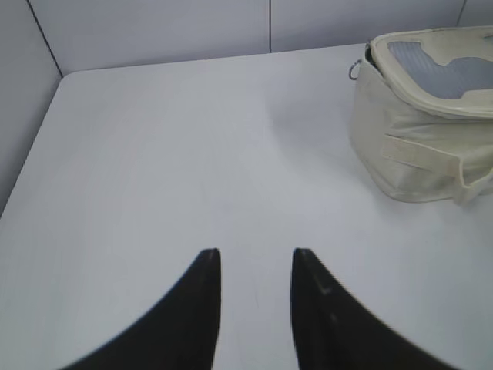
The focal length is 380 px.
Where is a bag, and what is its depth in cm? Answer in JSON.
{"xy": [417, 146], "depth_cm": 39.4}
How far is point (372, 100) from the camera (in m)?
0.424
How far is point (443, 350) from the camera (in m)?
0.348
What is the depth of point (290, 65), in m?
0.698
